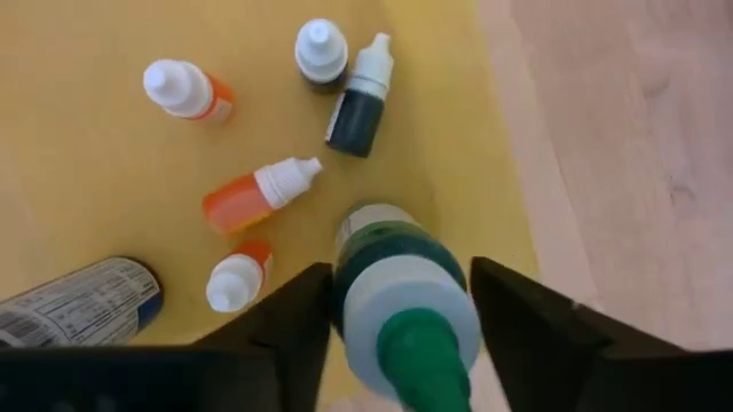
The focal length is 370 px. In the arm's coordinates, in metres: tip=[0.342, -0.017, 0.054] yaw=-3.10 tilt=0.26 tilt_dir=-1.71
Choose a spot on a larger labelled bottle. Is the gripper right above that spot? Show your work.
Larger labelled bottle: at (79, 300)
Where the gripper would land: (404, 270)
Offset right in the picture ≈ -0.103 m
Offset up in the picture ≈ -0.013 m
Picture right, in the arm's axes = (cos(yaw), sin(yaw)) = (cos(-3.10), sin(-3.10)) = (-0.999, -0.042)
Picture up, in the arm's axes = (-sin(yaw), cos(yaw)) = (0.042, -0.999)
Move = offset right × picture right + offset up × picture up = -0.103 × (-0.999, -0.042) + (-0.013) × (0.042, -0.999) = (0.102, 0.017) m
New position = tip + move = (0.342, -0.017) + (0.102, 0.017) = (0.444, 0.000) m
Distance to move = √(0.102² + 0.017²) = 0.103 m
Lined up (within 0.02 m)? 0.103 ≥ 0.02, so no
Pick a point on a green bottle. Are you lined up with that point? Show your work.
Green bottle: at (400, 291)
Where the gripper would land: (404, 270)
Offset right in the picture ≈ -0.007 m
Offset up in the picture ≈ 0.005 m (measured parallel to the ground, though from here the point appears below the landing spot)
Picture right, in the arm's axes = (cos(yaw), sin(yaw)) = (cos(-3.10), sin(-3.10)) = (-0.999, -0.042)
Picture up, in the arm's axes = (-sin(yaw), cos(yaw)) = (0.042, -0.999)
Move = offset right × picture right + offset up × picture up = -0.007 × (-0.999, -0.042) + 0.005 × (0.042, -0.999) = (0.007, -0.005) m
New position = tip + move = (0.342, -0.017) + (0.007, -0.005) = (0.349, -0.022) m
Distance to move = √(0.007² + (-0.005)²) = 0.009 m
Lined up (within 0.02 m)? 0.009 < 0.02, so yes
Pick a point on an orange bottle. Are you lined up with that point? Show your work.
Orange bottle: at (258, 191)
Where the gripper would land: (404, 270)
Offset right in the picture ≈ -0.052 m
Offset up in the picture ≈ 0.020 m
Picture right, in the arm's axes = (cos(yaw), sin(yaw)) = (cos(-3.10), sin(-3.10)) = (-0.999, -0.042)
Picture up, in the arm's axes = (-sin(yaw), cos(yaw)) = (0.042, -0.999)
Move = offset right × picture right + offset up × picture up = -0.052 × (-0.999, -0.042) + 0.020 × (0.042, -0.999) = (0.053, -0.018) m
New position = tip + move = (0.342, -0.017) + (0.053, -0.018) = (0.395, -0.035) m
Distance to move = √(0.053² + (-0.018)²) = 0.056 m
Lined up (within 0.02 m)? 0.056 ≥ 0.02, so no
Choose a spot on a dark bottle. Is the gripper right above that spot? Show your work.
Dark bottle: at (361, 109)
Where the gripper would land: (404, 270)
Offset right in the picture ≈ -0.012 m
Offset up in the picture ≈ 0.053 m
Picture right, in the arm's axes = (cos(yaw), sin(yaw)) = (cos(-3.10), sin(-3.10)) = (-0.999, -0.042)
Picture up, in the arm's axes = (-sin(yaw), cos(yaw)) = (0.042, -0.999)
Move = offset right × picture right + offset up × picture up = -0.012 × (-0.999, -0.042) + 0.053 × (0.042, -0.999) = (0.014, -0.052) m
New position = tip + move = (0.342, -0.017) + (0.014, -0.052) = (0.356, -0.069) m
Distance to move = √(0.014² + (-0.052)²) = 0.054 m
Lined up (within 0.02 m)? 0.054 ≥ 0.02, so no
